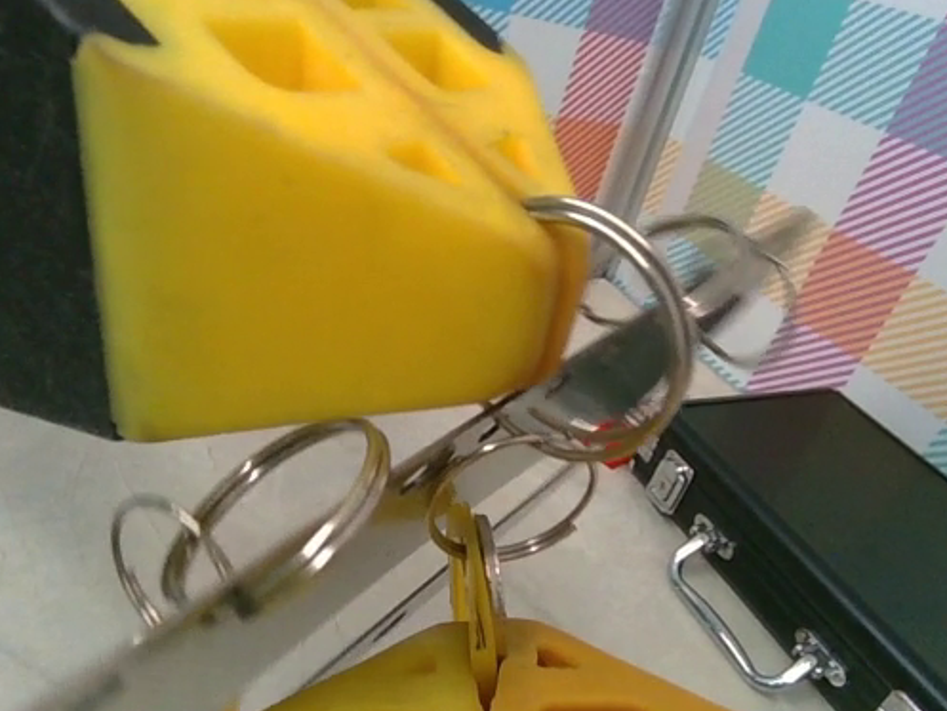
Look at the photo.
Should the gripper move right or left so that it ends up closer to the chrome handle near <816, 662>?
right
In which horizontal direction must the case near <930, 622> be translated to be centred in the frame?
left
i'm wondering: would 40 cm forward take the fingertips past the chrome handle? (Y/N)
Y
